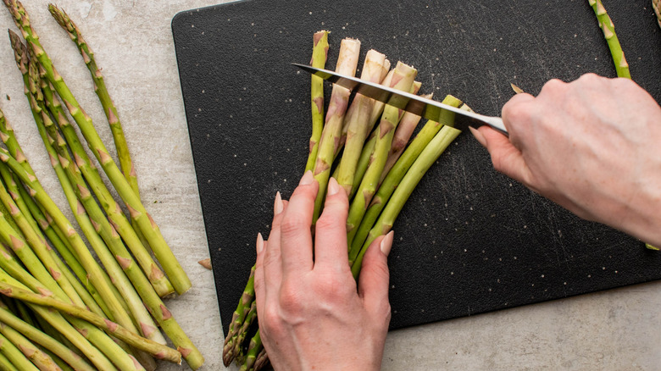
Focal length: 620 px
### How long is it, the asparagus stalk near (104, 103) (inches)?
9.6 inches.

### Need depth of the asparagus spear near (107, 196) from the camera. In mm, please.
478 millimetres.

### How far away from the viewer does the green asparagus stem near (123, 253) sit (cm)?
47.3 centimetres.

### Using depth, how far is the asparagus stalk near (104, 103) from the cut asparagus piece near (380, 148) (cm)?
22.2 centimetres.

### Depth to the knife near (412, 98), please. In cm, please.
41.4 centimetres.

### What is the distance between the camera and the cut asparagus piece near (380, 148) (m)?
0.447 metres.

